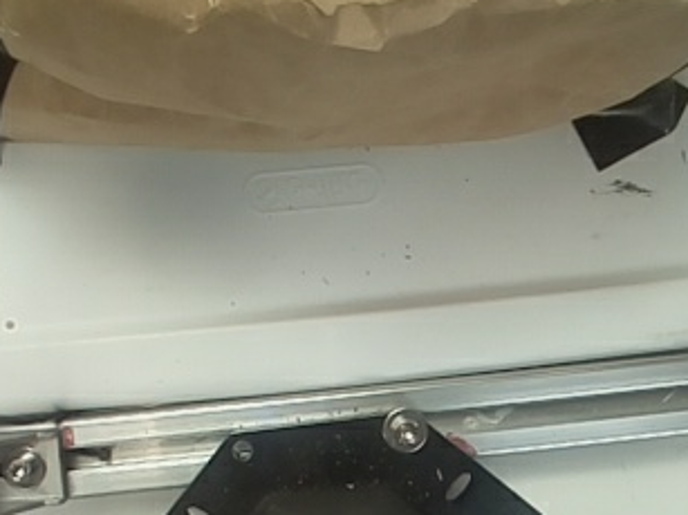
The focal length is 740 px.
How much is the distance from the white tray at <321, 249> to the aluminium rail at <590, 410>?
A) 376 millimeters
B) 258 millimeters
C) 176 millimeters
D) 121 millimeters
Answer:
D)
Work out how far the spot at <491, 278> is from the spot at <657, 292>.
A) 65 millimeters
B) 38 millimeters
Answer:
A)
the camera and the aluminium rail at <590, 410> more than 410 millimeters apart?
A) Yes
B) No
Answer:
B)
So how far away from us is the white tray at <321, 249> in this picture?
A) 281 millimeters
B) 58 millimeters
C) 27 millimeters
D) 128 millimeters
Answer:
A)
How much distance separates the camera from the spot at <279, 442>?
A) 500 millimeters
B) 262 millimeters
C) 137 millimeters
Answer:
B)
How much distance separates the camera from the spot at <612, 281>?
A) 297 millimeters
B) 143 millimeters
Answer:
A)
Would you say the spot at <657, 292> sits under 390 millimeters away from the camera?
A) No
B) Yes
Answer:
B)
distance camera the spot at <344, 278>
A) 564 millimeters
B) 281 millimeters
Answer:
B)
